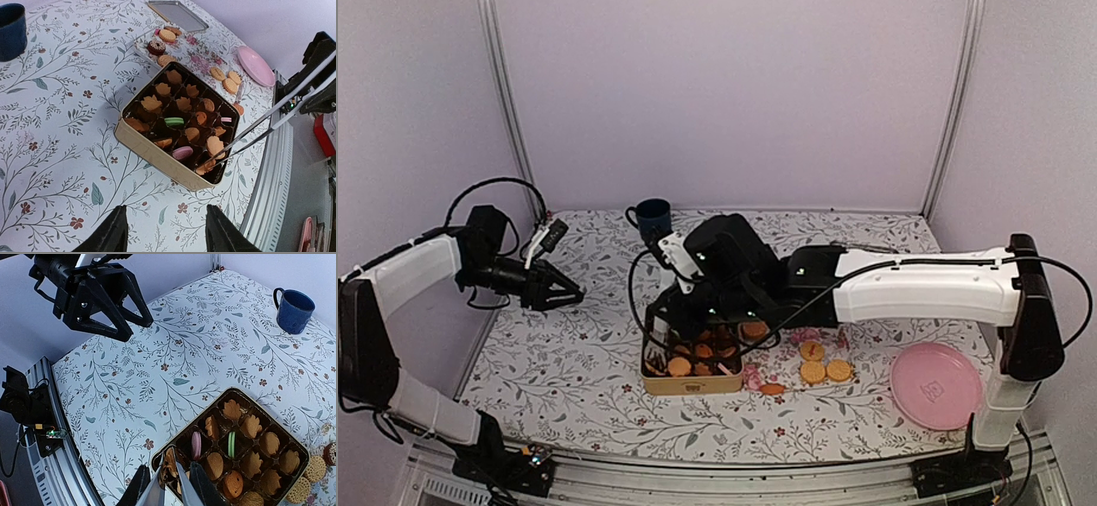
**Question:** 0.9 m: is the spot at (41, 330) farther than that from the camera?
**Answer:** no

**Question:** How far from the spot at (248, 280) is the spot at (28, 409) in m?
**Answer:** 0.731 m

**Question:** How far from the camera would you say the spot at (177, 368) is in m?
**Answer:** 0.373 m

